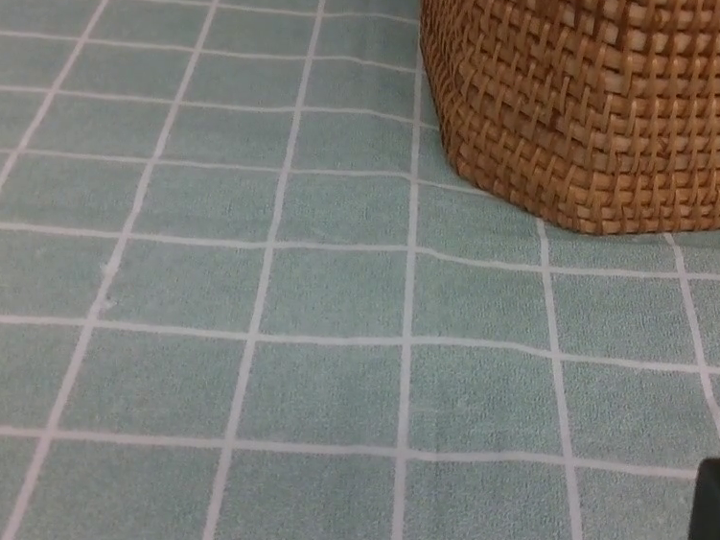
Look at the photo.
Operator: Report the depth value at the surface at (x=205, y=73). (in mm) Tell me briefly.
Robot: The surface at (x=205, y=73) is at a depth of 376mm.
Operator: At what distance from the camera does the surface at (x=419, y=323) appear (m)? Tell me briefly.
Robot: Along the camera's viewing axis, the surface at (x=419, y=323) is 0.279m out.
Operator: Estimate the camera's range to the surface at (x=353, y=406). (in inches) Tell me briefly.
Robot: Relative to the camera, the surface at (x=353, y=406) sits at a depth of 10.1in.
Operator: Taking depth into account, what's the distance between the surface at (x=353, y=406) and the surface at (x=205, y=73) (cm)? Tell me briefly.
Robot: Straight-line distance, the surface at (x=353, y=406) to the surface at (x=205, y=73): 18.3cm.
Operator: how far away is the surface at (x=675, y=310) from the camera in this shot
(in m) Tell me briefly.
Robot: From the viewpoint of this photo, the surface at (x=675, y=310) is 0.287m away.
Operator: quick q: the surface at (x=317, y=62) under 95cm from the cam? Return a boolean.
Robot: True
